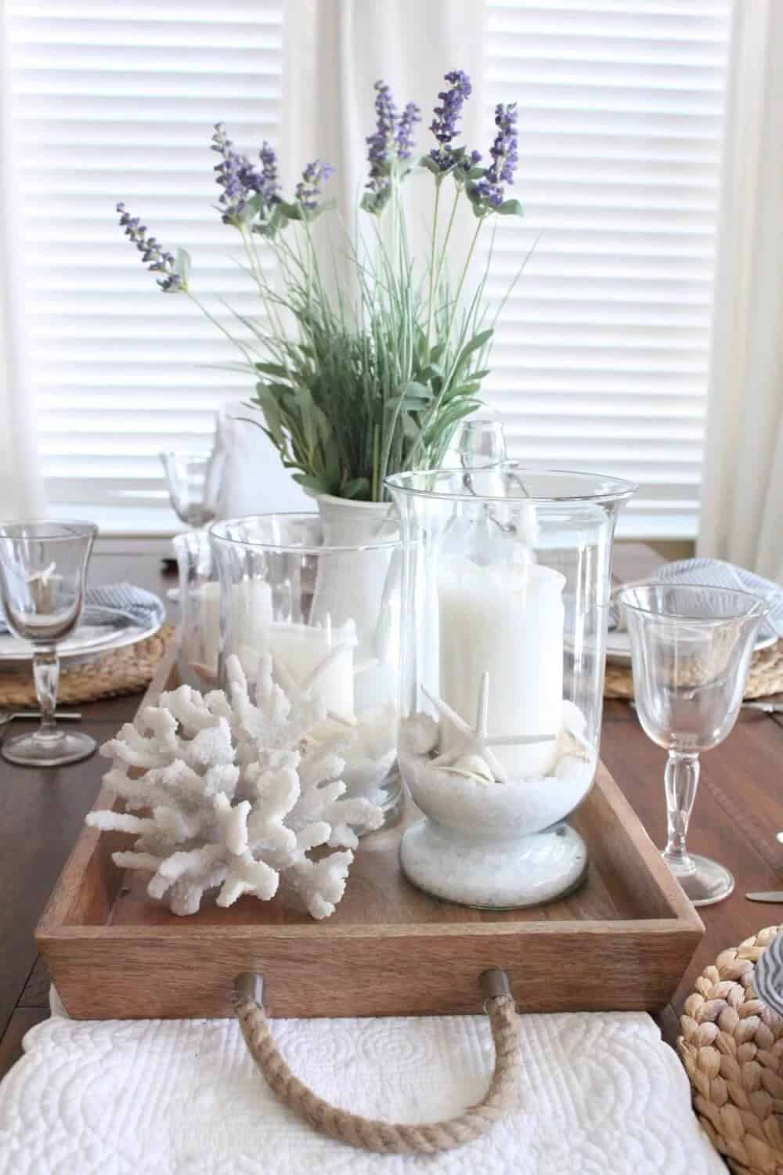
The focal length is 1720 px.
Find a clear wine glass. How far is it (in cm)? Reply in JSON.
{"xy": [689, 697], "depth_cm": 105.6}
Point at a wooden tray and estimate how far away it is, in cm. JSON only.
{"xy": [375, 935], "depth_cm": 89.8}
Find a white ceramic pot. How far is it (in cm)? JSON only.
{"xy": [371, 620], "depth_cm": 108.5}
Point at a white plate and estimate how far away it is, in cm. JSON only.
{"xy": [623, 646], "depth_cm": 151.4}
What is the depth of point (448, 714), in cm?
98.0
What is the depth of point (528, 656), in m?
0.971
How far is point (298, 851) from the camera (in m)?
0.960
